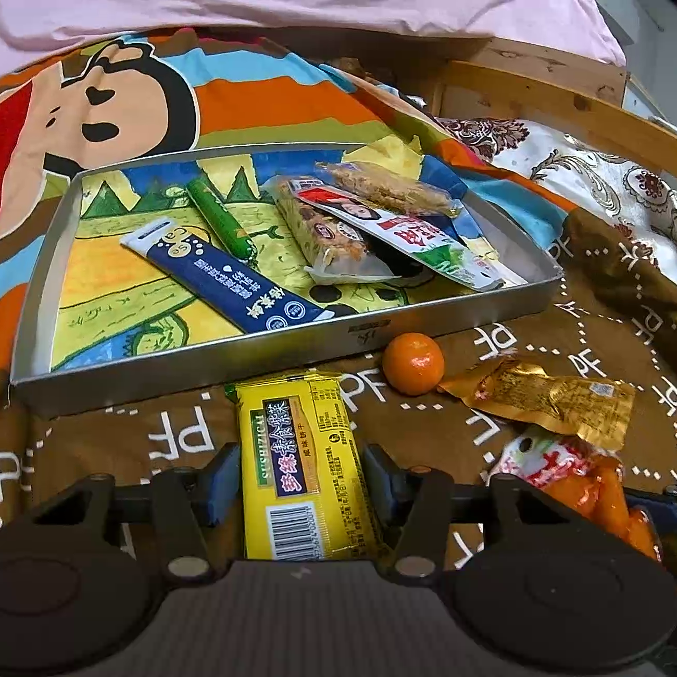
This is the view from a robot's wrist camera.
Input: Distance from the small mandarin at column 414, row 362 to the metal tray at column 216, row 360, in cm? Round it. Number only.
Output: 10
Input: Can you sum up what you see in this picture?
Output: My gripper is at a yellow snack packet on a patterned brown cloth, with a small orange fruit, other packets and a metal-rimmed tray of snacks nearby.
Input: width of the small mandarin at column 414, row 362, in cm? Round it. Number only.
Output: 3
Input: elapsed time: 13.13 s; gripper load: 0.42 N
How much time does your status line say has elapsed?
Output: The elapsed time is 13.13 s.
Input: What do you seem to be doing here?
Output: Picking up or placing snacks.
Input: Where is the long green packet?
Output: It is in the tray, next to the dark blue packet.
